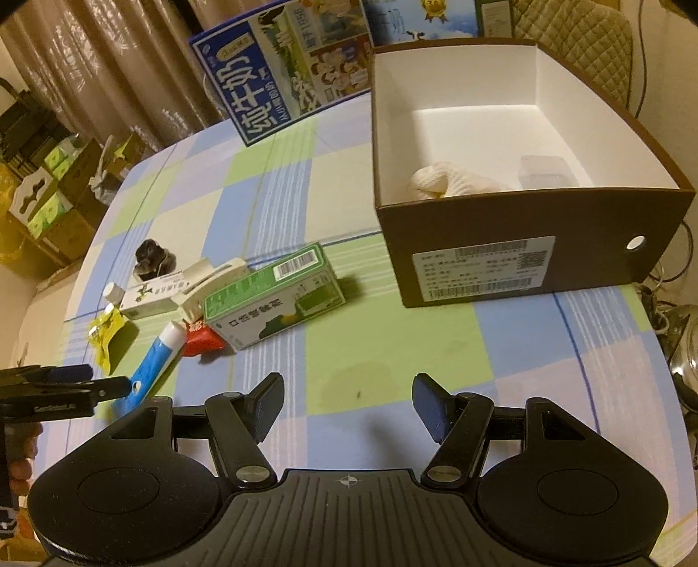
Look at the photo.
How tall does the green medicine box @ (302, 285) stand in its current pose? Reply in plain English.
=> I'd say 0.053 metres.
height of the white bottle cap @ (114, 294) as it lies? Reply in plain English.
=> Its top is 0.040 metres up.
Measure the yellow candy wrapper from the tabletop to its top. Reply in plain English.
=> Its top is 0.023 metres up.
